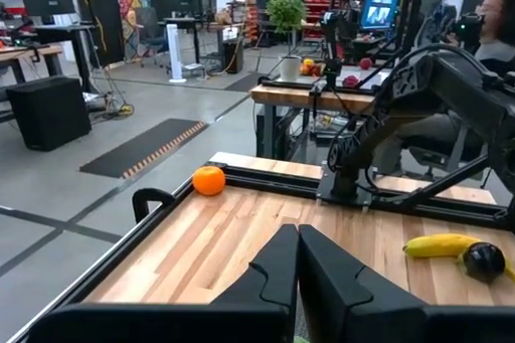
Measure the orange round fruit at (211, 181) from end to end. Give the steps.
Physical size ≈ 7.7 cm
Opposite edges: (192, 181), (224, 181)
Apparent size = 224 - 192 = 32 px
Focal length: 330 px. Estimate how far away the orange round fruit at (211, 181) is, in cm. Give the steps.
Distance = focal length * physical size / apparent size = 330 * 7.7 / 32 = 79.4 cm
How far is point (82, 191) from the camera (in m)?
2.45
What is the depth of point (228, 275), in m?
0.57
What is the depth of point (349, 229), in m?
0.69
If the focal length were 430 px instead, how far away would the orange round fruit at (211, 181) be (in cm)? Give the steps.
Distance = focal length * physical size / apparent size = 430 * 7.7 / 32 = 103.5 cm
